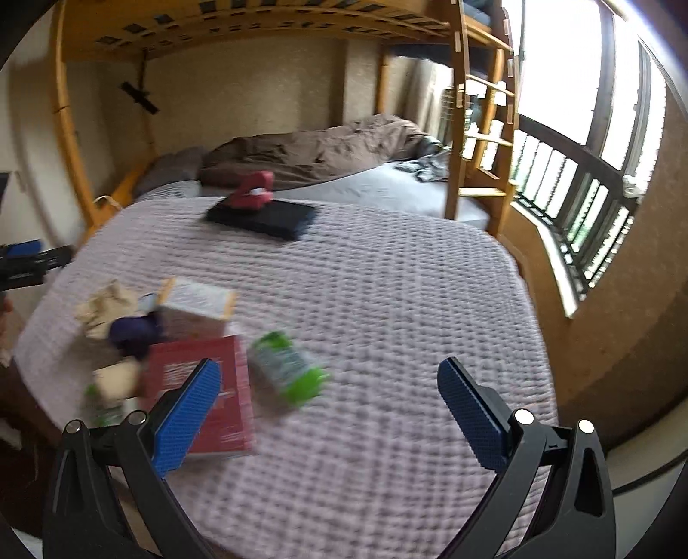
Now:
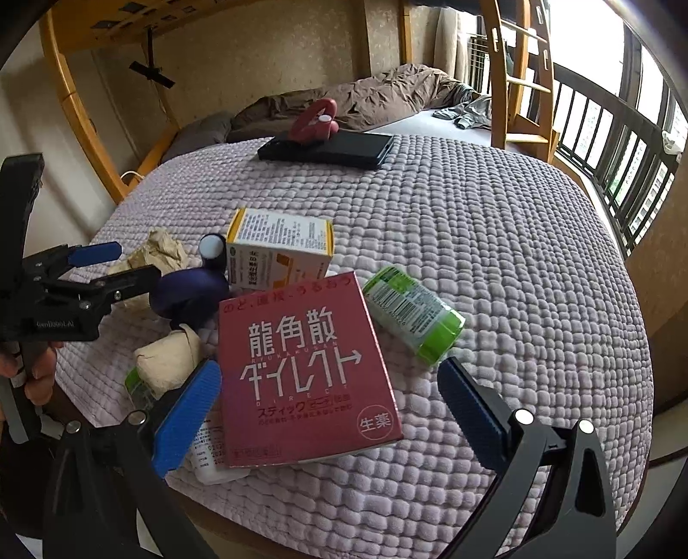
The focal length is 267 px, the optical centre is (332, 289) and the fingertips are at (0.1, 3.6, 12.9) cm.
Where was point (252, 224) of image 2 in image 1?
[178, 291]
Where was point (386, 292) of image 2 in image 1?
[265, 350]
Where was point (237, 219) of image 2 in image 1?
[166, 286]
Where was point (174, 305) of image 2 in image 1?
[123, 341]
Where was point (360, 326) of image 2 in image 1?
[232, 373]
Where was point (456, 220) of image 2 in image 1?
[350, 290]
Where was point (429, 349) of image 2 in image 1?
[290, 395]
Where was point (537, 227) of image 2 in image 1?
[433, 294]
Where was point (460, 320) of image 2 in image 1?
[318, 376]
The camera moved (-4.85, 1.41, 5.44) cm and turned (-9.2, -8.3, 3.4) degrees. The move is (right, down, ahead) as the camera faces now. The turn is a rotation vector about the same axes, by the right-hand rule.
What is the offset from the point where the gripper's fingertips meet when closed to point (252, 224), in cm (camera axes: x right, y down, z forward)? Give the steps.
In image 1: (178, 291)
Lens distortion: too large to triangulate
Estimated depth ~ 14.6 cm
Right of the camera ~ -4.6 cm
Down from the camera ~ -3.8 cm
Offset = (right, down, depth) - fingertips = (-4.6, -3.8, 14.6) - (0.1, 3.6, 12.9) = (-4.7, -7.4, 1.7) cm
Would the fingertips close on that exact spot? no
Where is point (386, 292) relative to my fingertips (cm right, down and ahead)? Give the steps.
In image 1: (265, 350)
Lens distortion: small
With the camera's turn undone = (265, 350) rotated by (9.2, 8.3, -3.4) degrees = (308, 308)
Parallax in x = 308 - 386 = -78 px
Pixels from centre = 308 - 332 = -24 px
Depth = (focal length * move right - pixels from centre * move ahead) / parallax = (267 * (-4.85) - (-24) * 5.44) / (-78) = (-1294.95 - (-130.56)) / (-78) = -1164.39 / (-78) = 14.9 cm
Right of the camera = (x - centre x) * depth / focal length = (386 - 332) * 14.9 / 267 = 3.0 cm
Down from the camera = (y - centre y) * depth / focal length = (292 - 289) * 14.9 / 267 = 0.2 cm
Offset = (right, down, depth) - fingertips = (3.0, 0.2, 14.9) - (0.1, 3.6, 12.9) = (2.9, -3.4, 2.0) cm
Would the fingertips close on that exact spot? no
